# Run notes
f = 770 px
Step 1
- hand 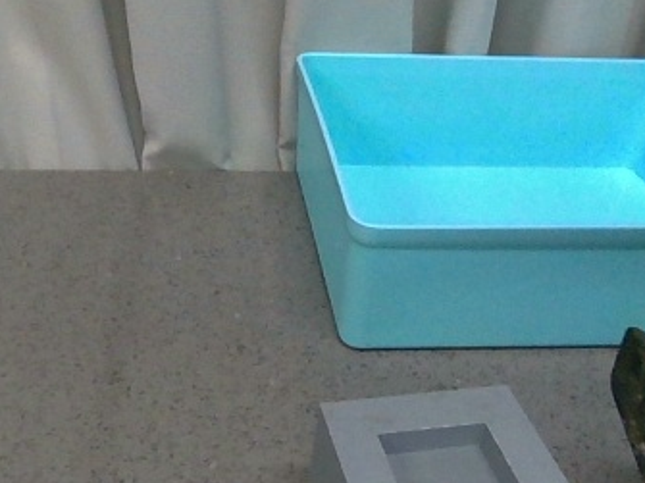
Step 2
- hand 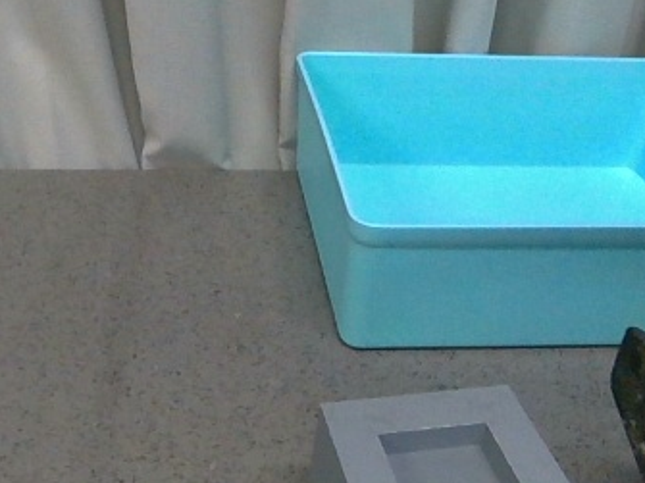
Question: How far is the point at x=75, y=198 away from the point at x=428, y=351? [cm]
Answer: 29.9

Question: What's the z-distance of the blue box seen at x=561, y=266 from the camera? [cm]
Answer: 46.4

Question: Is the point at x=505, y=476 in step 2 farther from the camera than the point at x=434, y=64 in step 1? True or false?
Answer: false

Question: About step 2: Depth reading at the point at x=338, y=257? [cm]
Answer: 47.5

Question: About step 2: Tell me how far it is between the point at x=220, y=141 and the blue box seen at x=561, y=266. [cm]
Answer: 29.9

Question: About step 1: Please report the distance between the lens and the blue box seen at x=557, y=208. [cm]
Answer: 65.5

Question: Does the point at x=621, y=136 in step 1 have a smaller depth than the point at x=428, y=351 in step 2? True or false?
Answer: false

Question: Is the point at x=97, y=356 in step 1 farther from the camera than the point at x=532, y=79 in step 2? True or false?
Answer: false

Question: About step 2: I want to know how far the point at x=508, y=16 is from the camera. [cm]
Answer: 65.4

